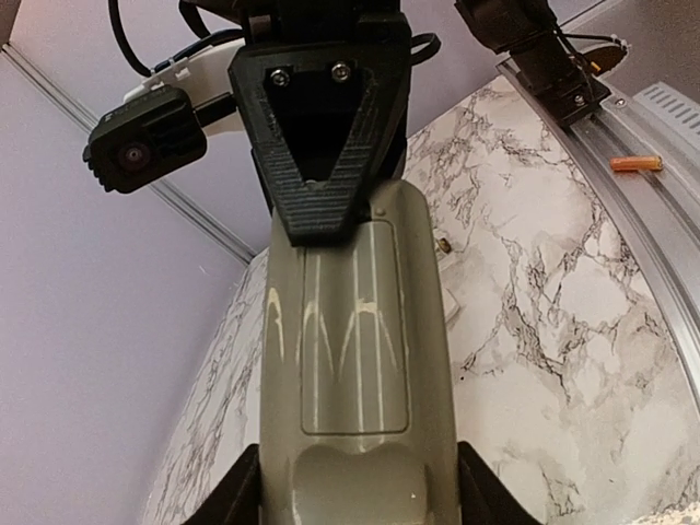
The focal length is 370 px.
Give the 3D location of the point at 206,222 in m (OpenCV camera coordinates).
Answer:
(-0.375, -0.119, 0.866)

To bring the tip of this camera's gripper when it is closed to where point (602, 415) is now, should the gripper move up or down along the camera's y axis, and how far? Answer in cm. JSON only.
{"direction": "down", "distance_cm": 2.0}

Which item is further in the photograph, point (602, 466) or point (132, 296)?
point (132, 296)

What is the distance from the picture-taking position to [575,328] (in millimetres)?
193

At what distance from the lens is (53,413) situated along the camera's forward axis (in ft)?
1.489

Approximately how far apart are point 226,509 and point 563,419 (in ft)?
0.573

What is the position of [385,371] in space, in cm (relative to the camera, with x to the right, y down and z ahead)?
(0.6, 2.2, 8.0)

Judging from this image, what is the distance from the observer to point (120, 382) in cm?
57.5

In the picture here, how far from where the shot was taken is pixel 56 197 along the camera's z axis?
0.606 metres

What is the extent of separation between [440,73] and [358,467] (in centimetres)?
63.8

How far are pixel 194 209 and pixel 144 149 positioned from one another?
78.1cm

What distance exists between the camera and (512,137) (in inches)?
14.79

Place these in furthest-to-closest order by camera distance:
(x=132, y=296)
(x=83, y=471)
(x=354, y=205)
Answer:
(x=132, y=296) → (x=83, y=471) → (x=354, y=205)

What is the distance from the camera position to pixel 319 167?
0.113 metres

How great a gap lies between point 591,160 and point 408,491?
0.304m

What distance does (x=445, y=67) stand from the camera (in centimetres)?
55.5

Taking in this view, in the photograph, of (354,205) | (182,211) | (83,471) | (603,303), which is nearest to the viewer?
(354,205)

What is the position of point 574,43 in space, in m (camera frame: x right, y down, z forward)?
(0.306, -0.319, 0.390)

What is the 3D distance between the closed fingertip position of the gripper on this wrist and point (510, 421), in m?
0.134

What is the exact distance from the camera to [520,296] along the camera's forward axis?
0.241 m

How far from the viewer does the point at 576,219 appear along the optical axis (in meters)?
0.240

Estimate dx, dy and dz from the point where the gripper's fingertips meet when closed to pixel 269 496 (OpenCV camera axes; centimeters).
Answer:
(-2.1, 0.0, -1.9)

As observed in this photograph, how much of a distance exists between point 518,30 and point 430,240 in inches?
13.06

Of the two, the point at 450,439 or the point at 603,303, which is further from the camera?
the point at 603,303

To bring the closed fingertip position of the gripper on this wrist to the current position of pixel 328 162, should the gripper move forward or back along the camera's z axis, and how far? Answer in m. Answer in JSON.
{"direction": "forward", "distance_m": 0.022}

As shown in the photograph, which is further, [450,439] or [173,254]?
[173,254]

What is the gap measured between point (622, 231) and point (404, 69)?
0.626 ft
